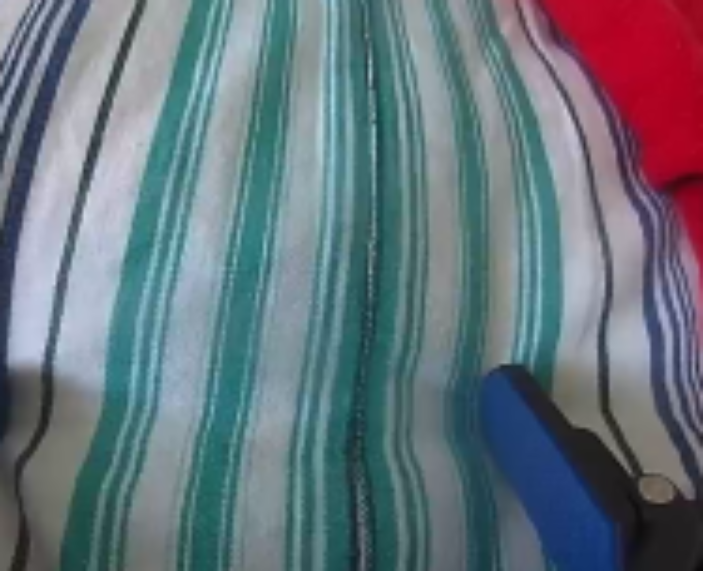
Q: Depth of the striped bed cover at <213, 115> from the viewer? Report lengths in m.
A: 0.109 meters
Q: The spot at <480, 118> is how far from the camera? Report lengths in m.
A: 0.130 meters
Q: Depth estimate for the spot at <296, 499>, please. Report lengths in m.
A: 0.081 meters
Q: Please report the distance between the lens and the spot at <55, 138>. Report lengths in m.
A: 0.096 meters
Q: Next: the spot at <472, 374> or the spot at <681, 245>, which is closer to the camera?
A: The spot at <472, 374>
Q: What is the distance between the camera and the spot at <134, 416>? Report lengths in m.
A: 0.080 meters
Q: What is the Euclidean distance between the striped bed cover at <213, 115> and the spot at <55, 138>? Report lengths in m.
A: 0.033 meters
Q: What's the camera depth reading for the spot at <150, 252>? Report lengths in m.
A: 0.091 meters
